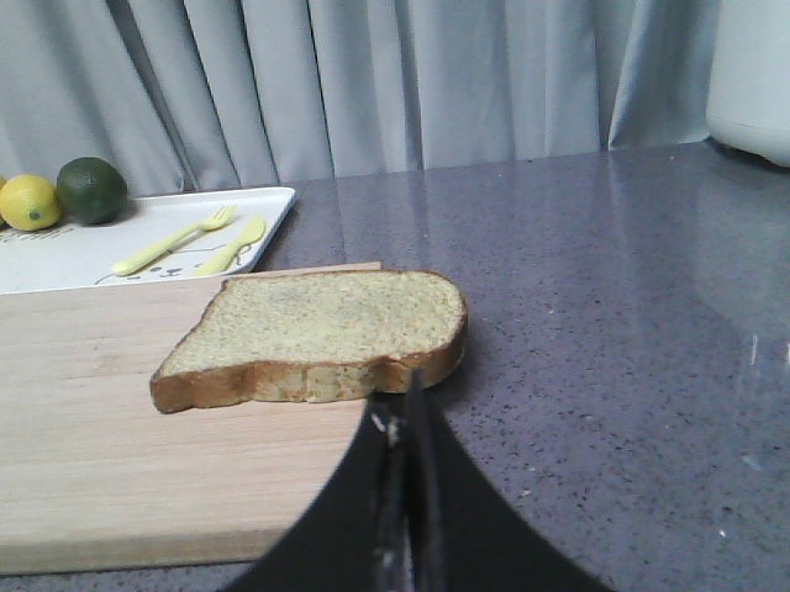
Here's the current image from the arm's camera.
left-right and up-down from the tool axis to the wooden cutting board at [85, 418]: Left by 5.7 in and down by 3.4 in
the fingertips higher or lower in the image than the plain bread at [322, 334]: Lower
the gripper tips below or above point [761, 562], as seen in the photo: Above
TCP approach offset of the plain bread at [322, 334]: 6.7 in
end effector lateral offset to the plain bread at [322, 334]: Left by 1.5 in
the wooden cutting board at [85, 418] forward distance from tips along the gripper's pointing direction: 5.6 in
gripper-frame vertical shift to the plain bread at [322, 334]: Down by 2.3 in
